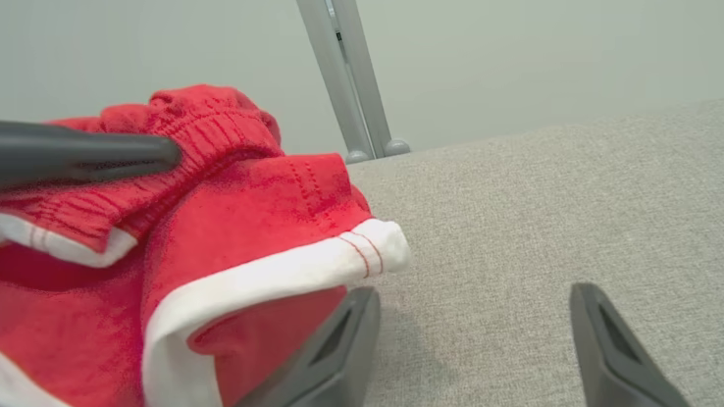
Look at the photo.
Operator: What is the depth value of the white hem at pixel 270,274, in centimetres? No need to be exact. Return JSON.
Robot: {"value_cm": 16}
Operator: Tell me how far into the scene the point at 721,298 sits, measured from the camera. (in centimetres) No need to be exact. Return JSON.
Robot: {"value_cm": 20}
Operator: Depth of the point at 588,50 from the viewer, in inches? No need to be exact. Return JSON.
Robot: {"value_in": 27}
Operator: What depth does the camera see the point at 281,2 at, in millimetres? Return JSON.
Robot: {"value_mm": 686}
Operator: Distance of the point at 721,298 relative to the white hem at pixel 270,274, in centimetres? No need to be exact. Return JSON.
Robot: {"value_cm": 20}
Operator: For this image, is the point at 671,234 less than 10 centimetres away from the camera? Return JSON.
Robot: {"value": false}
